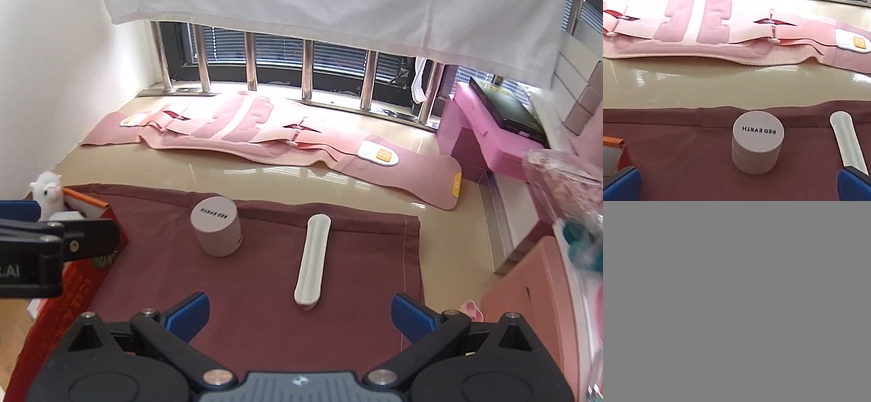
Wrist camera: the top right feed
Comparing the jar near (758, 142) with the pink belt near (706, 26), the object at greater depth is the pink belt.
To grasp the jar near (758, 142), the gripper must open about 53 millimetres.
